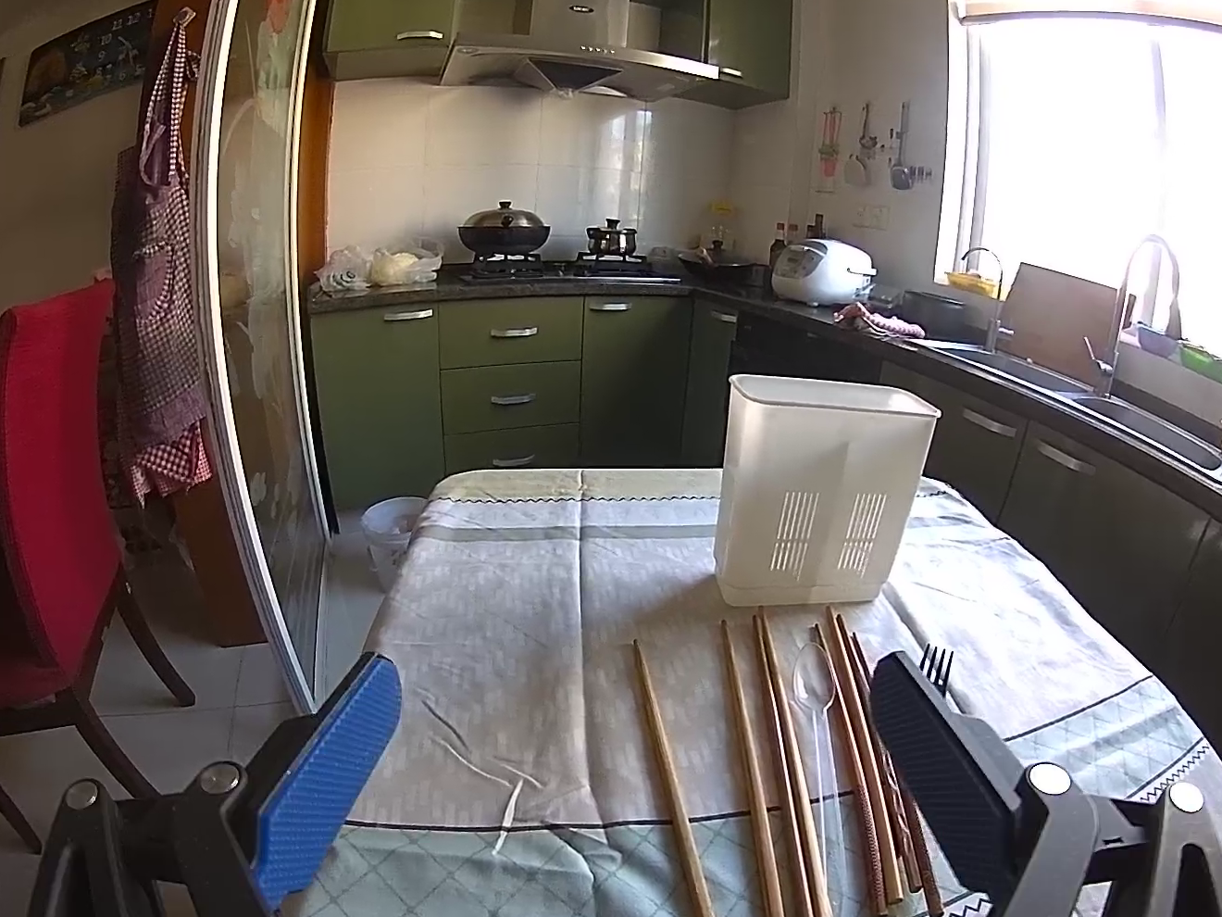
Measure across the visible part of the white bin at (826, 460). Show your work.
Physical span ~ 16.4 cm
Edge pixels: (814, 602), (836, 382)
Apparent span = sqrt((836 - 814)**2 + (602 - 382)**2) = 221 px
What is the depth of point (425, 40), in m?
1.266
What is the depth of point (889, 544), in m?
0.392
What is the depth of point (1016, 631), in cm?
38.2
